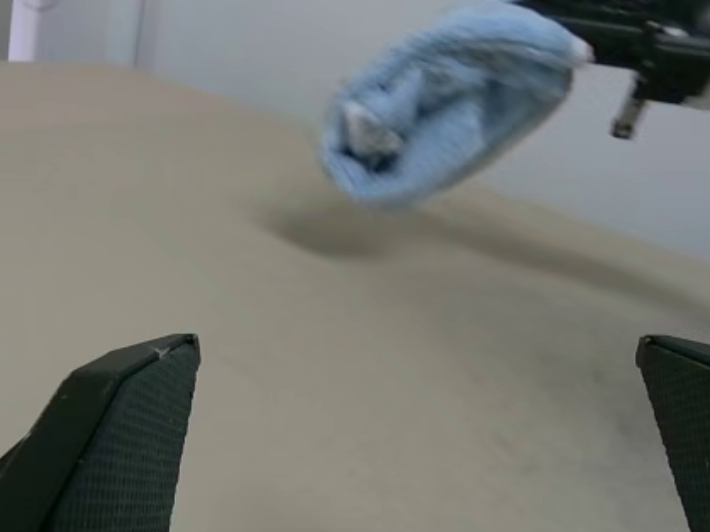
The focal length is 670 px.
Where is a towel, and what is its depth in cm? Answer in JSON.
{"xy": [441, 99], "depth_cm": 33.5}
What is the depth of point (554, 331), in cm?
34.9
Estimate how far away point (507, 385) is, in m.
0.286
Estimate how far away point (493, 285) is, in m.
0.388
